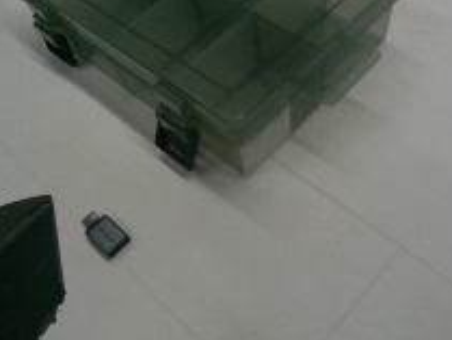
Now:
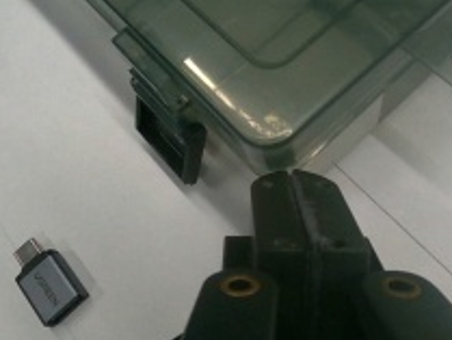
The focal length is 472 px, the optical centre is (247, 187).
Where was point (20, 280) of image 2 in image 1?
[88, 232]
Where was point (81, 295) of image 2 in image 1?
[127, 237]
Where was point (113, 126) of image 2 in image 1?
[138, 149]
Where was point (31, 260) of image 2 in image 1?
[94, 222]
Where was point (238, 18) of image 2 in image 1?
[215, 74]
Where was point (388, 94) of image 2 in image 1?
[292, 110]
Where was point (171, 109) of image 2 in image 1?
[182, 120]
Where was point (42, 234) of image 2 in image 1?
[97, 210]
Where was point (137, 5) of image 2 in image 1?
[163, 69]
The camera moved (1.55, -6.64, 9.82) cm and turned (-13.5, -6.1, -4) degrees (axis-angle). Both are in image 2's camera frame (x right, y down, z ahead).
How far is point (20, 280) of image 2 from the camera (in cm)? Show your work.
Match in image 1: (88, 232)
Lens distortion: small
Corrected for the turn = (88, 232) rotated by (13.5, 6.1, 4) degrees = (143, 111)
Parallax in y = 111 - 280 = -169 px
Pixels from centre = 111 - 187 = -76 px
Depth = (focal length * move down - pixels from centre * move ahead) / parallax = (472 * (-6.64) - (-76) * 9.82) / (-169) = (-3134.08 - (-746.32)) / (-169) = -2387.76 / (-169) = 14.1 cm
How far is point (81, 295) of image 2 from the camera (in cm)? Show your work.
Match in image 1: (127, 237)
Lens distortion: small
Corrected for the turn = (127, 237) rotated by (13.5, 6.1, 4) degrees = (180, 119)
Parallax in y = 119 - 295 = -176 px
Pixels from centre = 119 - 187 = -68 px
Depth = (focal length * move down - pixels from centre * move ahead) / parallax = (472 * (-6.64) - (-68) * 9.82) / (-176) = (-3134.08 - (-667.76)) / (-176) = -2466.32 / (-176) = 14.0 cm
